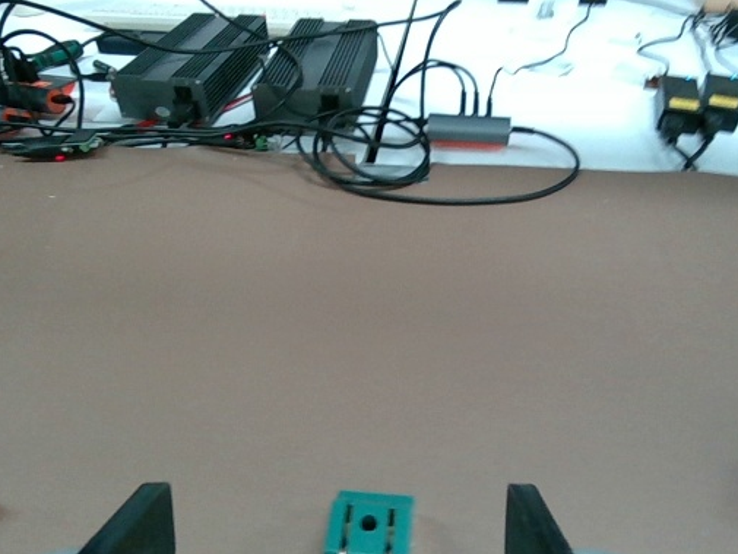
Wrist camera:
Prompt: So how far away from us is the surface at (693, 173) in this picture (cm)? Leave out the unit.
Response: 59.0

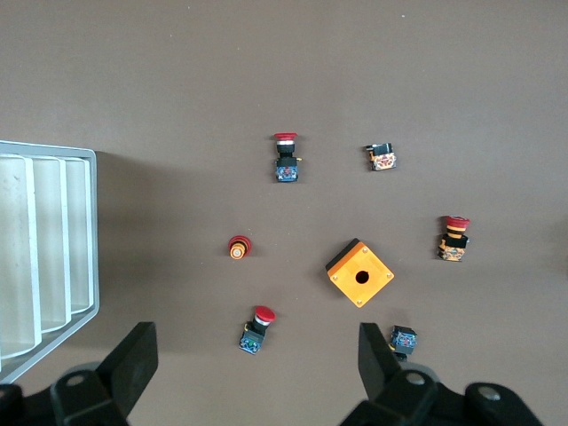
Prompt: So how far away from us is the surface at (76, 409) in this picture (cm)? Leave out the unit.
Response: 9.2

